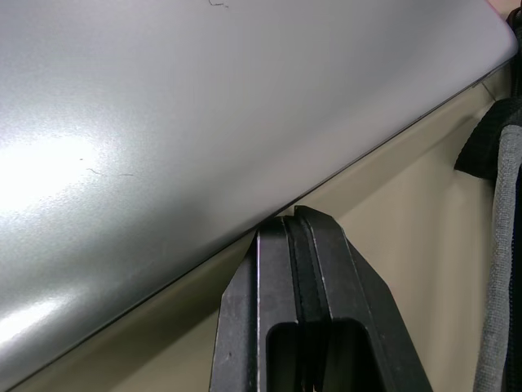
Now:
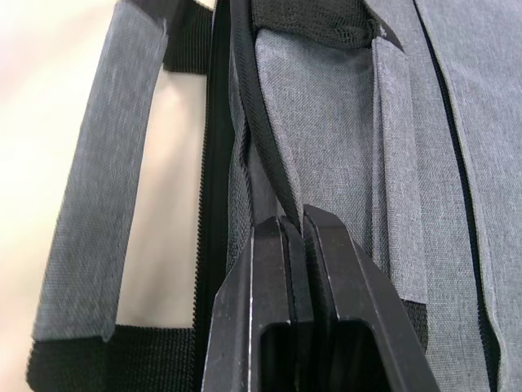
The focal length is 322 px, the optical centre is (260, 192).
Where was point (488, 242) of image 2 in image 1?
out of view
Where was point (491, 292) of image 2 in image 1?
out of view
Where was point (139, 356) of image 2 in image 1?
moved
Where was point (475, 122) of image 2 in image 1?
out of view
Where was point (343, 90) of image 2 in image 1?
out of view
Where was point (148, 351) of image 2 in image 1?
moved
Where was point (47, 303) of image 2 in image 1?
out of view
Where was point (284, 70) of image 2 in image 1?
out of view
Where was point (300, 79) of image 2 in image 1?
out of view
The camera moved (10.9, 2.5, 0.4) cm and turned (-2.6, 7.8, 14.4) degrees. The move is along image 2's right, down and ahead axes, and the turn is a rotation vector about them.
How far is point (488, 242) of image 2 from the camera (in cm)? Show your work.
Same point in image 1: out of view, so can't triangulate
Depth by eye: about 11.2 cm
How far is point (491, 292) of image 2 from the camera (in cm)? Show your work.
Same point in image 1: out of view, so can't triangulate
Depth by eye: about 10.5 cm
